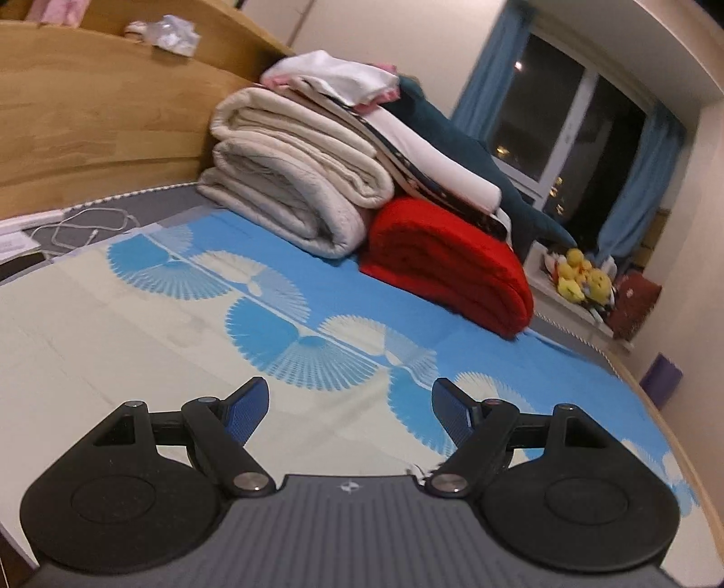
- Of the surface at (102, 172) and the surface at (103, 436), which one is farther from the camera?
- the surface at (102, 172)
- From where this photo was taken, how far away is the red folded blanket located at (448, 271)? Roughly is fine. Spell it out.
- ninety-four centimetres
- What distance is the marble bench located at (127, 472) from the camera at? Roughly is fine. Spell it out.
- no marble bench in this image
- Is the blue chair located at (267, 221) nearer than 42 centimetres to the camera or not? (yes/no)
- not in the image
